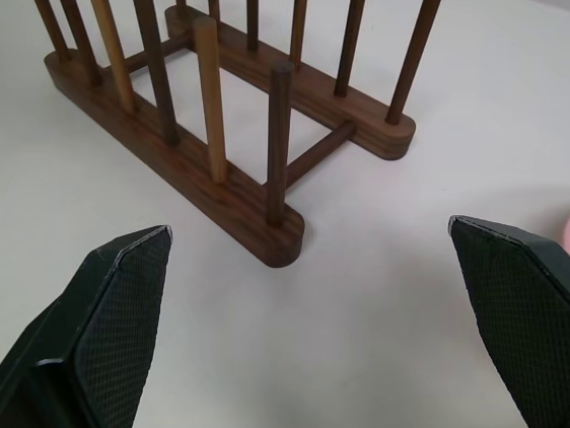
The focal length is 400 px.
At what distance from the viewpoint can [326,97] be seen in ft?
0.824

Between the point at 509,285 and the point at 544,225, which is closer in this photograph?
the point at 509,285

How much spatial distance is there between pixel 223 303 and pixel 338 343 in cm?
5.3

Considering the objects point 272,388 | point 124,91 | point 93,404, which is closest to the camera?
point 93,404

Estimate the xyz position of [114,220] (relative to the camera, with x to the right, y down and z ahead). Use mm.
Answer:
(-90, 3, 207)

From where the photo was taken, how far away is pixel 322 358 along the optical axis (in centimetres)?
16.4

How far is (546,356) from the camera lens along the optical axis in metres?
0.069

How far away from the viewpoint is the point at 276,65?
135mm

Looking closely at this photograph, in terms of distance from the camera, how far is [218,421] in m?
0.146

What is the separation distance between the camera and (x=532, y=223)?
0.677ft

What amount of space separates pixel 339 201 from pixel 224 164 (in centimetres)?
6.6

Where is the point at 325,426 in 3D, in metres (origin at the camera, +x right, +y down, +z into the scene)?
(0.015, 0.078, 0.147)

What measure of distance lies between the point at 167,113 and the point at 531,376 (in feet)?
0.603

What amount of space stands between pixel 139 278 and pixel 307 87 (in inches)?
8.16

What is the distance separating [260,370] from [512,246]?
0.368 ft

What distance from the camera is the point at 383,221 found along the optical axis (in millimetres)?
210

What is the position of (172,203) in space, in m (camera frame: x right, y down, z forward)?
(-0.061, -0.006, 0.216)

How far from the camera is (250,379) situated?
6.15 inches

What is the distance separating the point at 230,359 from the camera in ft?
0.529

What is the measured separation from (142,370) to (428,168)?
20.2cm

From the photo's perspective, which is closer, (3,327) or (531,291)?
(531,291)

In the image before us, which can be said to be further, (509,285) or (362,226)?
(362,226)

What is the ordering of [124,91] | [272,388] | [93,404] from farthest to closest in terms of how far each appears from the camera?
[124,91]
[272,388]
[93,404]
